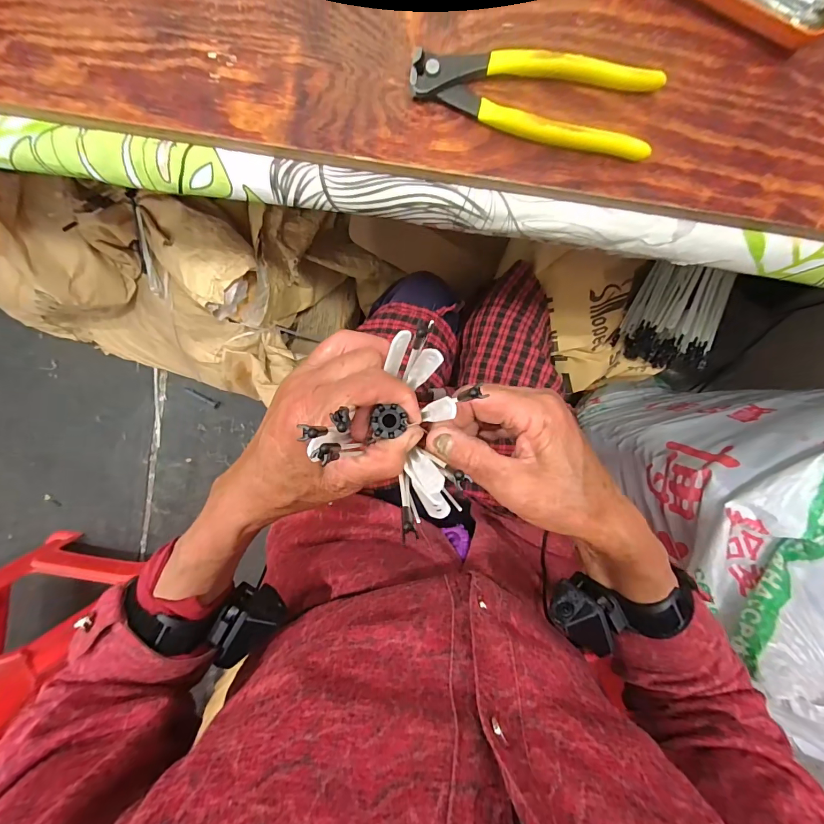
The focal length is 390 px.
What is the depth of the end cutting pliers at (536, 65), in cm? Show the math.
Edge pixels: (414, 98), (649, 145)
True size parallel to the image plane ~ 16.2 cm
Apparent size = sqrt((649 - 414)**2 + (145 - 98)**2) = 240 px
Depth = focal length * true size / apparent size = 390 * 16.2 / 240 = 26.3 cm
